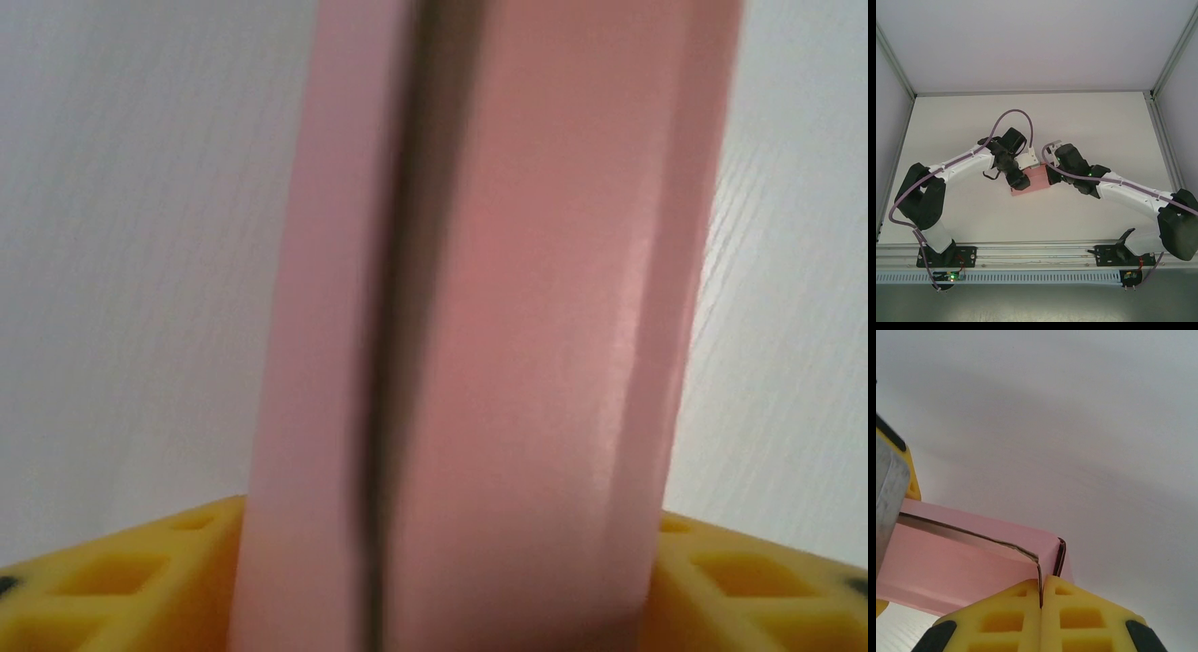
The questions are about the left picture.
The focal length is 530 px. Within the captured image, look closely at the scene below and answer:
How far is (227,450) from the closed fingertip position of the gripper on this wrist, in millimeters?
87

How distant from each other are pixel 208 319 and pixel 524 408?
0.382ft

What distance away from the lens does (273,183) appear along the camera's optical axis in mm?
153

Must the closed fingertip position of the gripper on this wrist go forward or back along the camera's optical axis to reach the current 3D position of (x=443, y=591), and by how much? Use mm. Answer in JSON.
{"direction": "back", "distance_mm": 29}

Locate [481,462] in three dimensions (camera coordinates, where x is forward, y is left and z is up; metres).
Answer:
(0.065, -0.006, -0.017)

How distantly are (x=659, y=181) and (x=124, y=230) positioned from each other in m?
0.142

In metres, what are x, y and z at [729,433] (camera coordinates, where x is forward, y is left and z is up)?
(0.169, -0.096, -0.034)

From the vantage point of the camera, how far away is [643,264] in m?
0.065

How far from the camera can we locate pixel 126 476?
0.152m

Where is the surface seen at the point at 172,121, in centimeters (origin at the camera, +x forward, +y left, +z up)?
(14.9, 7.2, 5.8)

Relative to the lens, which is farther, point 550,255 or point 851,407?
point 851,407

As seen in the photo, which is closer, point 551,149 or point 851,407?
point 551,149

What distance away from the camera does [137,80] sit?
0.147 metres

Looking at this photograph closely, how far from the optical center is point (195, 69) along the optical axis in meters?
0.149

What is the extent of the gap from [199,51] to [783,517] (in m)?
0.231

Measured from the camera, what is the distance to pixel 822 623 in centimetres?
5.8

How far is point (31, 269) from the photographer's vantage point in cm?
14.6

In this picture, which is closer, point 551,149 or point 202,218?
point 551,149

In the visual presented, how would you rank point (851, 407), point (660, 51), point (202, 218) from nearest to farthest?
point (660, 51) → point (202, 218) → point (851, 407)

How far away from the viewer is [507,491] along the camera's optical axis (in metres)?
0.065

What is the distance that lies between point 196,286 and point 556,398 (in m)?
0.122

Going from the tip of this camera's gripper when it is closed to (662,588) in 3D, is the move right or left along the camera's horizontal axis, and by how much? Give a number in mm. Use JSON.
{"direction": "right", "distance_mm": 28}

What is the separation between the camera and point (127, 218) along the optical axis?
0.149 meters

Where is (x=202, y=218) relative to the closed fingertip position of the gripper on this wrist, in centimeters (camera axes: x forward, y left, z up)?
(5.8, 6.7, 6.5)

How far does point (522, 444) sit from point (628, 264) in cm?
2.6

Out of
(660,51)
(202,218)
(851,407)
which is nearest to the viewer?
(660,51)
